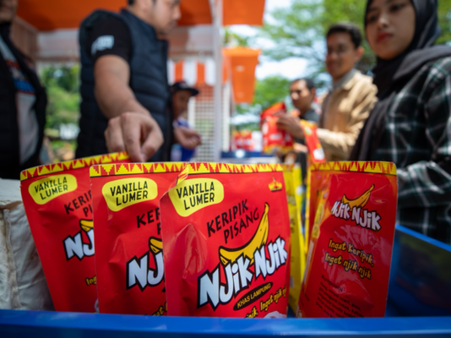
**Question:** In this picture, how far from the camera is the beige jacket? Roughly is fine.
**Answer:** about 1.9 metres

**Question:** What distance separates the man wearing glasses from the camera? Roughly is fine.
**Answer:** about 2.0 metres

